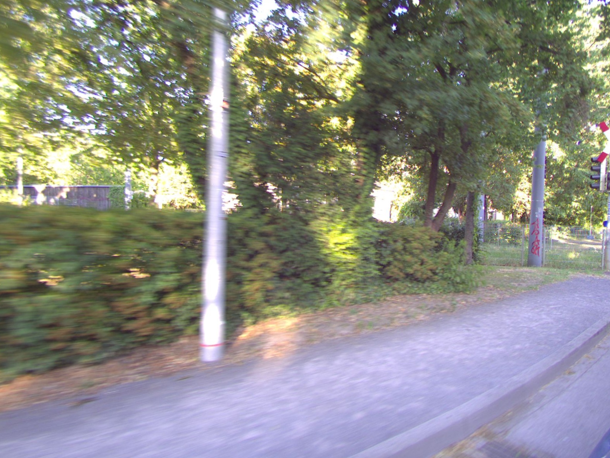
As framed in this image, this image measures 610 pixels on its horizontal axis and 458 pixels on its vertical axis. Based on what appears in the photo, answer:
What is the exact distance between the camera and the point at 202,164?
16.9 ft

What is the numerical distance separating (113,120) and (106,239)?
4985 mm

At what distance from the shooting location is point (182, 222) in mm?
3741

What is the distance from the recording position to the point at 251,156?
465 cm

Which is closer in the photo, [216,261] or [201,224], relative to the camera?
[201,224]

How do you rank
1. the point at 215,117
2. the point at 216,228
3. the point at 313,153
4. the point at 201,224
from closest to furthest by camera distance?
the point at 215,117
the point at 201,224
the point at 216,228
the point at 313,153

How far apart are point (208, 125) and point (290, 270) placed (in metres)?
2.11

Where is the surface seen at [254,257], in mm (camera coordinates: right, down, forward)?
(-579, 317, 4474)

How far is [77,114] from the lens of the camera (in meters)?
7.14

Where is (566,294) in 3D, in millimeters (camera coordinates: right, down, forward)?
(5042, 1219, 7195)

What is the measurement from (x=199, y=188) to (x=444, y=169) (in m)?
5.78

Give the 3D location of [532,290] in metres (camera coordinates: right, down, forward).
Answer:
(4.47, 1.16, 7.37)

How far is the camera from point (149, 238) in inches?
137

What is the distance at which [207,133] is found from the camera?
5173mm

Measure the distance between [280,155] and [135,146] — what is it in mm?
4392

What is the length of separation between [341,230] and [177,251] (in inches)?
93.6

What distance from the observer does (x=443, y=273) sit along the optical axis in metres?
6.95

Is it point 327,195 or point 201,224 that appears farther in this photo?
point 327,195

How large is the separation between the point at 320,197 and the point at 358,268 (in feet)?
4.11

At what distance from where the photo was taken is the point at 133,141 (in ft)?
27.3

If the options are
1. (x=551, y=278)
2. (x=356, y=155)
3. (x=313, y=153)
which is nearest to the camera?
(x=313, y=153)

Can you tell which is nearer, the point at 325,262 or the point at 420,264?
the point at 325,262

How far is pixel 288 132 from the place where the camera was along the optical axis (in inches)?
213
